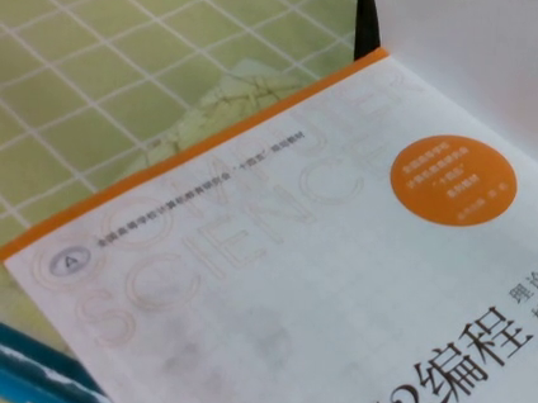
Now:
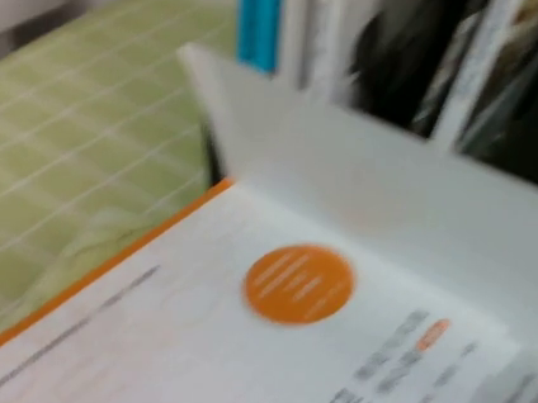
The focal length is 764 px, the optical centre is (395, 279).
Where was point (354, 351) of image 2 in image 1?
[504, 267]
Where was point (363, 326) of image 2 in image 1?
[518, 240]
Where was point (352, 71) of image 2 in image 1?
out of view
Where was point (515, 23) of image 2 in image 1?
out of view
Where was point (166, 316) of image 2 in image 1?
[305, 188]
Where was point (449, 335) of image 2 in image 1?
out of view
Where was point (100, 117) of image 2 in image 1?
out of view
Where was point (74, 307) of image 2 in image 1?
[209, 159]
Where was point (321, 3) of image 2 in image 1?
out of view
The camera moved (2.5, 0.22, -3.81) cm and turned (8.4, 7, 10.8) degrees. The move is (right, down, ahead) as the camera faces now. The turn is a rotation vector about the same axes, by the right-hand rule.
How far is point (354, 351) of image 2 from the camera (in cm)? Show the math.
Same point in image 1: (504, 267)
Lens distortion: small
Corrected for the turn = (504, 267) rotated by (-8.4, -7, -10.8) degrees = (417, 367)
Disparity in x = 417 - 354 = 63 px
Pixels from centre = 417 - 395 = 22 px
Depth = (focal length · move right - pixels from centre · move ahead) / disparity = (764 · 2.5 - 22 · (-3.81)) / 63 = (1910 - (-83.82)) / 63 = 1993.82 / 63 = 31.6 cm
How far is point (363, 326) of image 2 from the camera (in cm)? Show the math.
Same point in image 1: (518, 240)
Lens distortion: small
Corrected for the turn = (518, 240) rotated by (-8.4, -7, -10.8) degrees = (425, 338)
Disparity in x = 425 - 363 = 62 px
Pixels from centre = 425 - 395 = 30 px
Depth = (focal length · move right - pixels from centre · move ahead) / disparity = (764 · 2.5 - 30 · (-3.81)) / 62 = (1910 - (-114.3)) / 62 = 2024.3 / 62 = 32.6 cm
